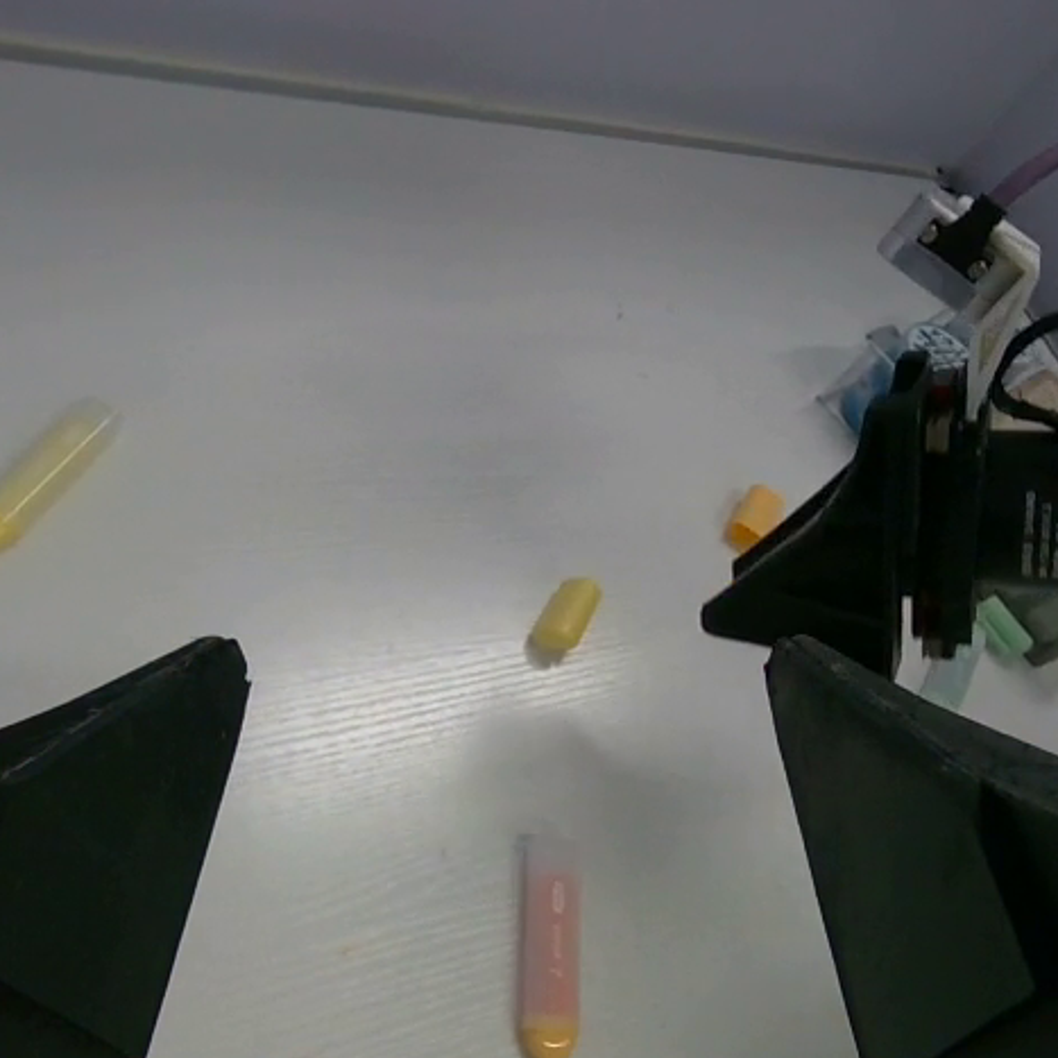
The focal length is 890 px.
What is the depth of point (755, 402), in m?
0.61
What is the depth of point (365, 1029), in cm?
33.9
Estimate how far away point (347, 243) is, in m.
0.54
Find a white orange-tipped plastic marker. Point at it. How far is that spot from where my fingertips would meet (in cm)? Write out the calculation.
Where the fingertips would meet: pixel (504, 653), depth ≈ 14.9 cm
White orange-tipped plastic marker: pixel (549, 862), depth ≈ 39.4 cm
Ahead = object depth − fingertip depth = 39.4 − 14.9 = 24.5 cm
Right of the fingertips ≈ 1.0 cm
Down from the fingertips ≈ 12.0 cm
Total distance = √(ahead² + right² + down²) = √(24.5² + 1.0² + 12.0²) = 27.3 cm
